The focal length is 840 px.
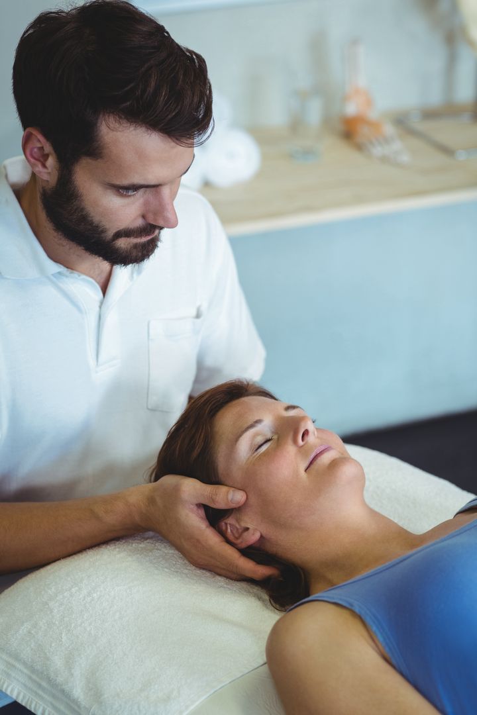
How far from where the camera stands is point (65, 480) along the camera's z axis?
159 cm

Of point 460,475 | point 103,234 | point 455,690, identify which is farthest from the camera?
point 460,475

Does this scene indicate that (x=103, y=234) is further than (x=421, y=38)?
No

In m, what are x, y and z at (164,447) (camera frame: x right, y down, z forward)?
(-0.13, 0.16, 1.47)

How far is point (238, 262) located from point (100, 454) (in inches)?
42.3

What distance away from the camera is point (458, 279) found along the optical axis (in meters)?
2.78

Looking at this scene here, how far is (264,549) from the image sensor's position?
1.36 meters

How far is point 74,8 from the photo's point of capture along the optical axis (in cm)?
136

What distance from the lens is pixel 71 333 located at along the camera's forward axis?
1501 mm

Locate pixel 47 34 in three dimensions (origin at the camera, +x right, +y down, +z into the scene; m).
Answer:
(-0.30, -0.50, 1.30)

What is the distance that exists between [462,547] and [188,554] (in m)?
0.43

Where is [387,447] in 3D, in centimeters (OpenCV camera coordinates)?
(51, 31, 285)

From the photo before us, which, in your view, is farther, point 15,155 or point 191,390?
point 15,155

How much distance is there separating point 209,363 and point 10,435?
1.56ft

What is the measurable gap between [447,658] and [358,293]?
175cm

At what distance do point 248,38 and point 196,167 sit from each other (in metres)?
0.47

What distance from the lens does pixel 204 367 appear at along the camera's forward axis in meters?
1.82

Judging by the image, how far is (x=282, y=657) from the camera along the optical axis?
106cm

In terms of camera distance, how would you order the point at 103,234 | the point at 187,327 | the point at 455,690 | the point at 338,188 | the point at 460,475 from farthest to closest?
the point at 460,475
the point at 338,188
the point at 187,327
the point at 103,234
the point at 455,690

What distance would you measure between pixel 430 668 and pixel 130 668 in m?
0.40

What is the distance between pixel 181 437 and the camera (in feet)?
4.73

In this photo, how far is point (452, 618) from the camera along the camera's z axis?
1064mm

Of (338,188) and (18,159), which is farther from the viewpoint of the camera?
(338,188)
